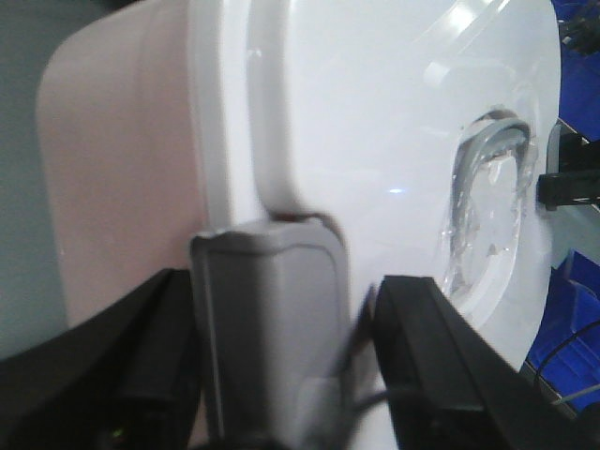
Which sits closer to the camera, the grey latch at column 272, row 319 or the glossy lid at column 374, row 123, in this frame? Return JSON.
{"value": "grey latch"}
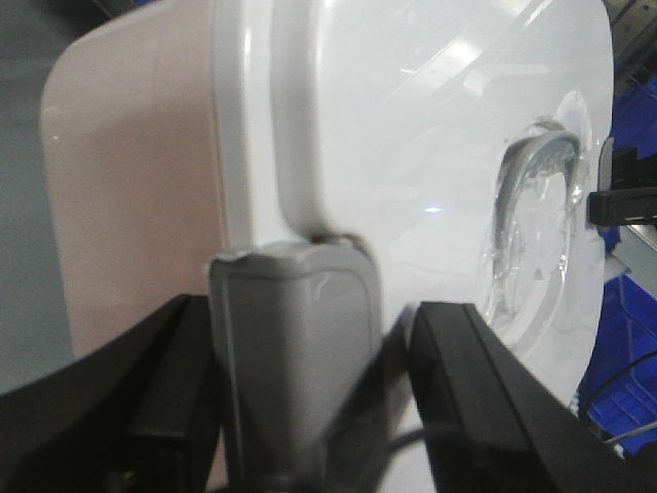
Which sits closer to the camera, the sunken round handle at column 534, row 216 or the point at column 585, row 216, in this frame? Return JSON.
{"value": "sunken round handle at column 534, row 216"}
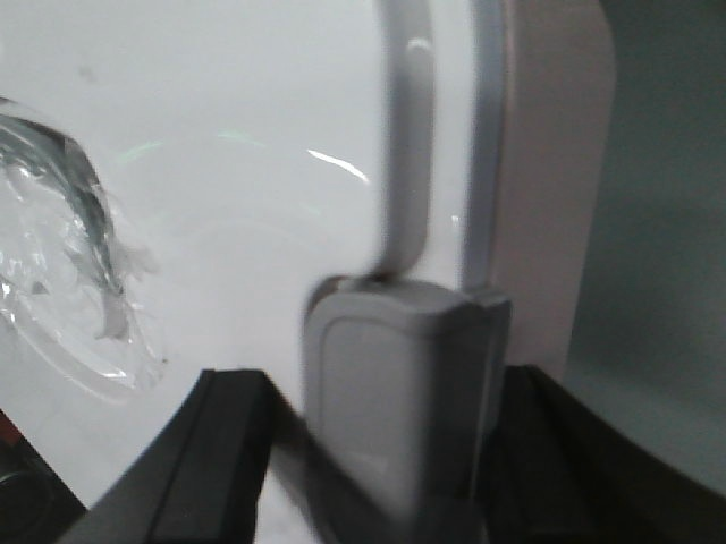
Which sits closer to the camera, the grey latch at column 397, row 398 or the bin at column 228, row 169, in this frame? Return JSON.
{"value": "grey latch"}
